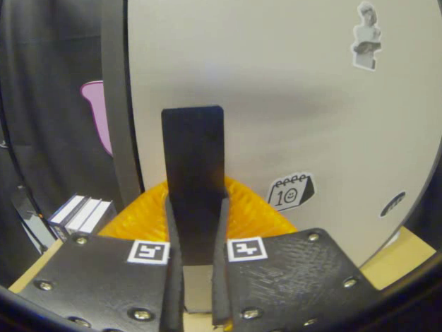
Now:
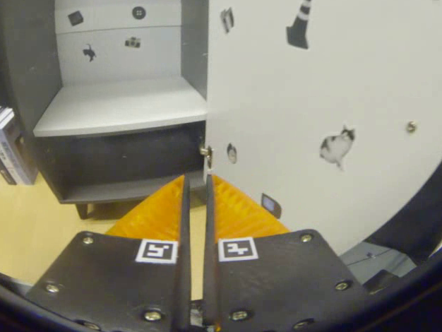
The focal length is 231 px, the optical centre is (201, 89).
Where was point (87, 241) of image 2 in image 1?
on the gripper
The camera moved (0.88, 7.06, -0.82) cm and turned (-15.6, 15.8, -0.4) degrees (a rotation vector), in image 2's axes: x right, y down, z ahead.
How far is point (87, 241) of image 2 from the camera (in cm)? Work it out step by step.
Match in image 1: it moves with the camera, so can't triangulate
Depth by eye ≈ 6.0 cm
